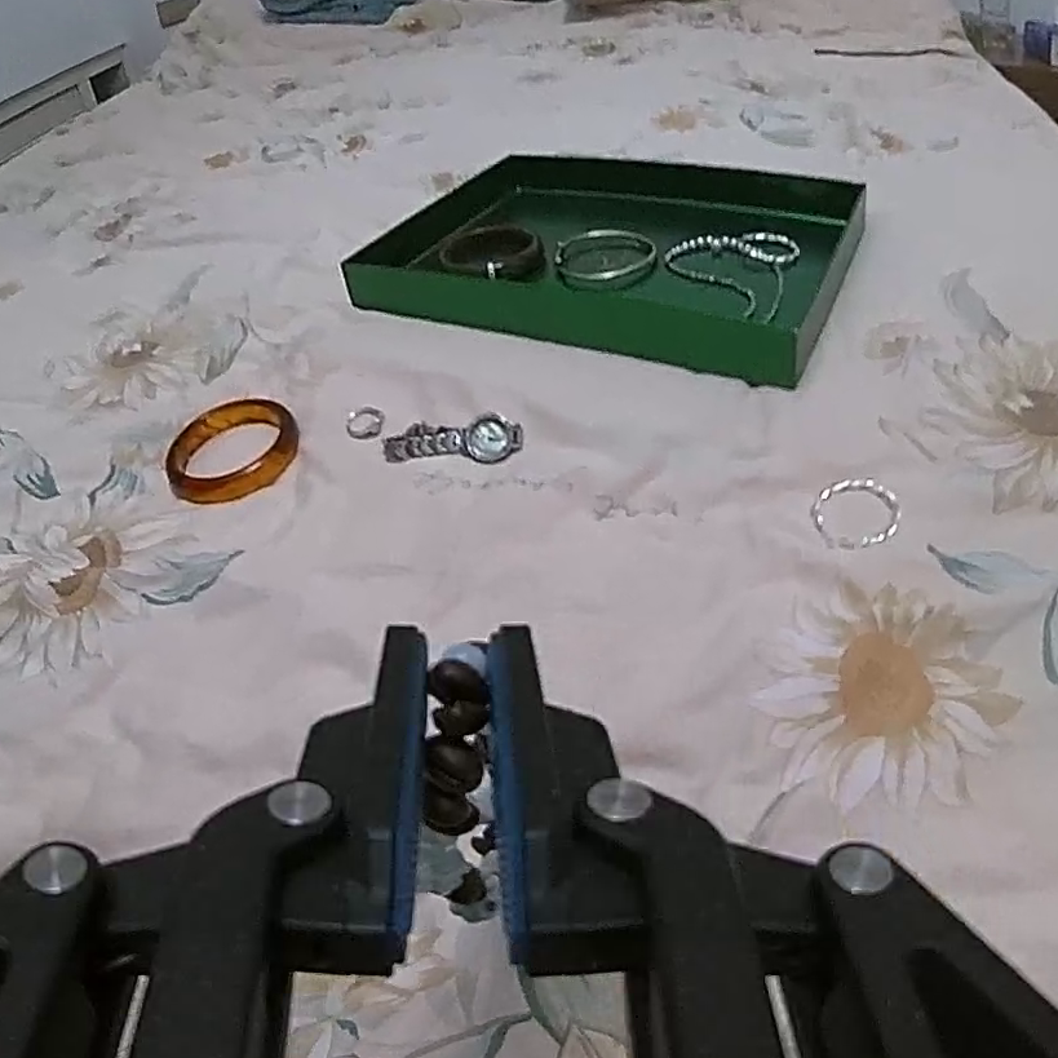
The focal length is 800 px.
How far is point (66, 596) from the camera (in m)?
0.347
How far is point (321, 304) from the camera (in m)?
0.535
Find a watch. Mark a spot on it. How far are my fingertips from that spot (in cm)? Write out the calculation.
Where the fingertips would meet: pixel (465, 657), depth ≈ 12.9 cm
Watch: pixel (486, 438), depth ≈ 38.4 cm
Ahead = object depth − fingertip depth = 38.4 − 12.9 = 25.5 cm
Right of the fingertips ≈ 1.2 cm
Down from the fingertips ≈ -3.6 cm
Straight-line distance = √(ahead² + right² + down²) = √(25.5² + 1.2² + (-3.6)²) = 25.8 cm
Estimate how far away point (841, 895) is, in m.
0.056
